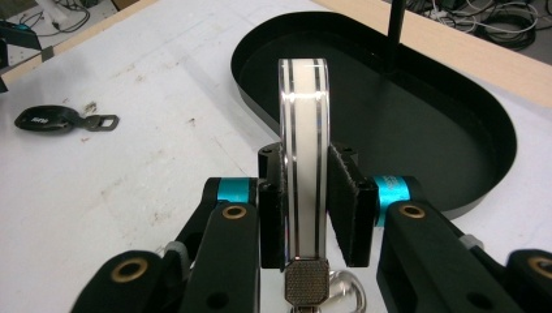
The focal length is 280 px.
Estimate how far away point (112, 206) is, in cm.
27.8
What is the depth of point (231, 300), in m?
0.046
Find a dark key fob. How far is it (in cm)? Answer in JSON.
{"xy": [44, 118], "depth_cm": 36.0}
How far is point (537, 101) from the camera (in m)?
0.281
